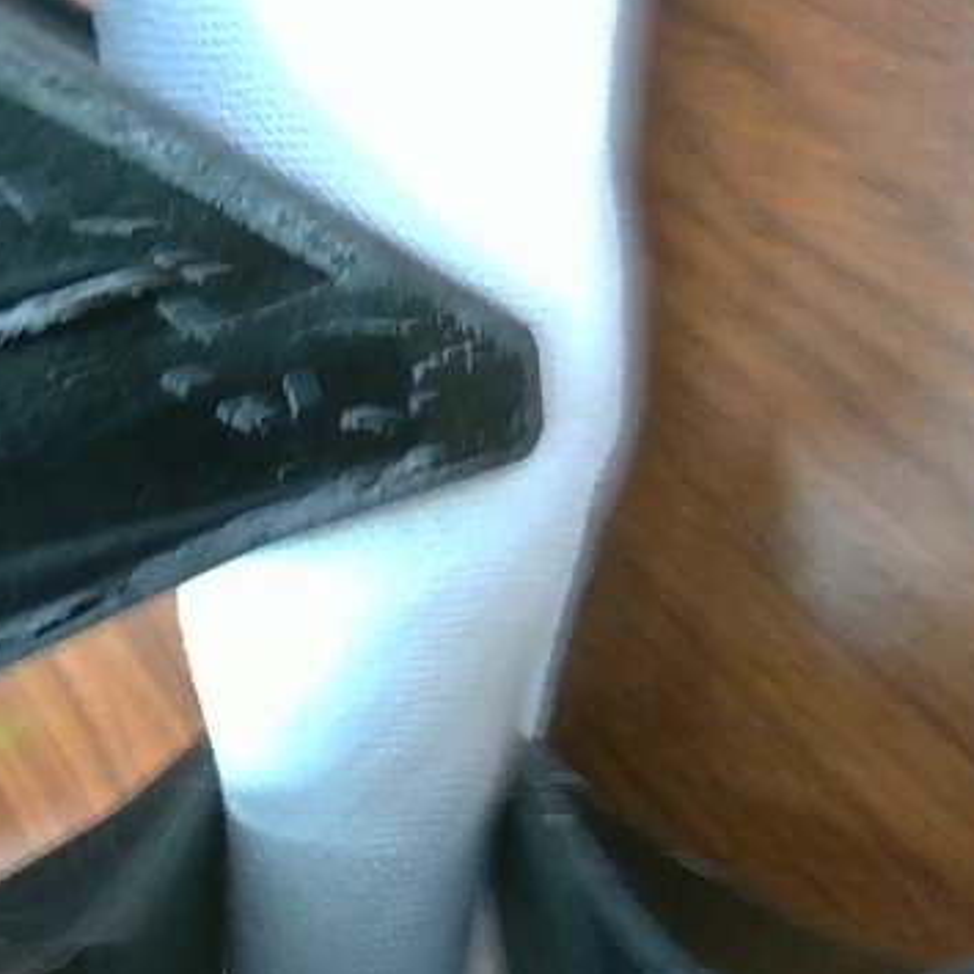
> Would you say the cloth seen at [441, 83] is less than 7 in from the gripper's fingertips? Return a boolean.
true
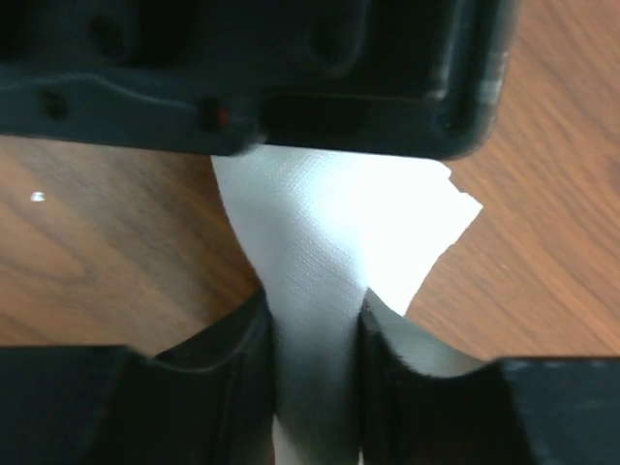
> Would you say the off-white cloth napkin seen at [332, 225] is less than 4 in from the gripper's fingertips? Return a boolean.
true
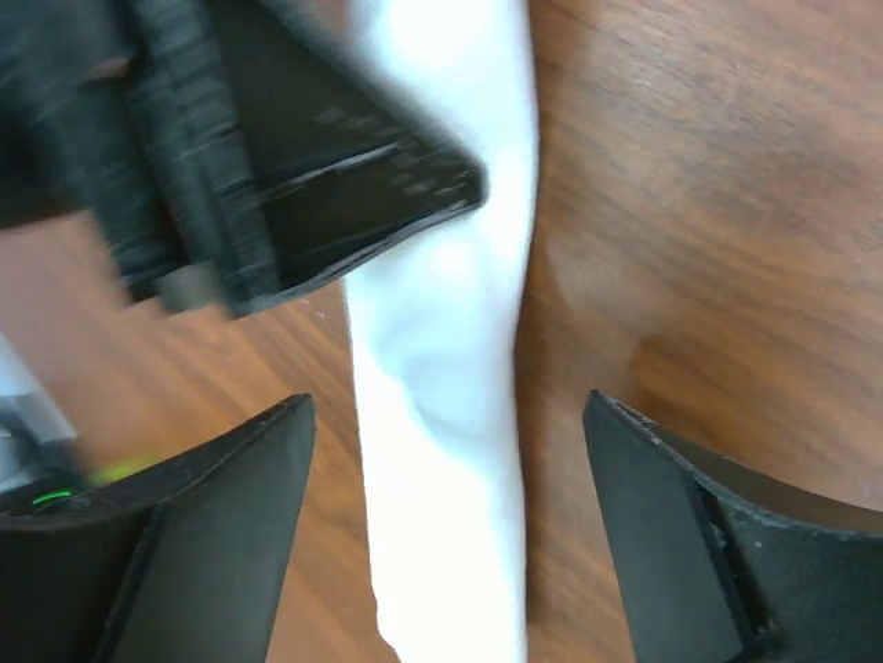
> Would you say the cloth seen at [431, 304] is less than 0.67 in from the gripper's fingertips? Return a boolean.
false
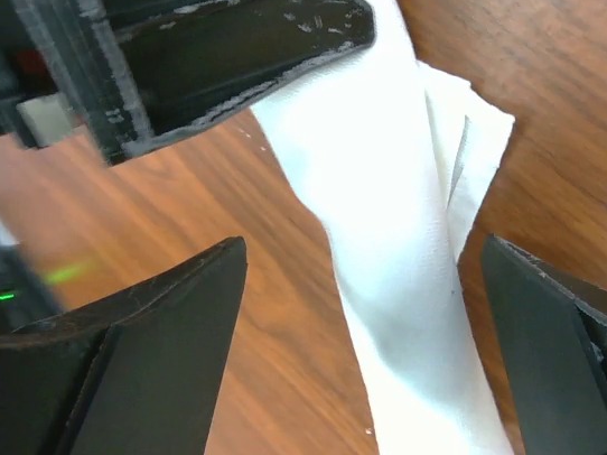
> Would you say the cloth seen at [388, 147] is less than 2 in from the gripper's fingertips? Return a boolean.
true
